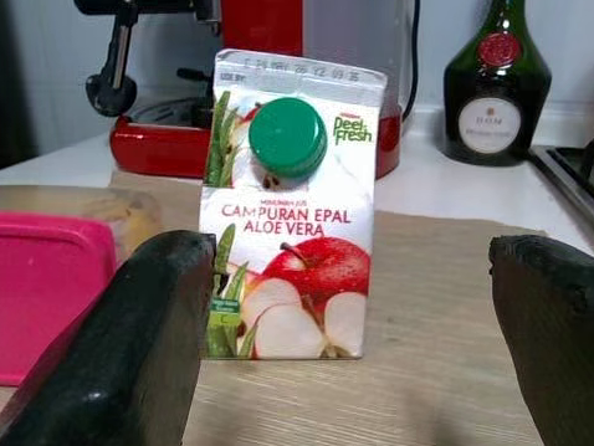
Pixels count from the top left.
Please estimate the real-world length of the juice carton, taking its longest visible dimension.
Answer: 0.117 m
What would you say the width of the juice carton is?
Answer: 0.065 m
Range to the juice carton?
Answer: 0.187 m
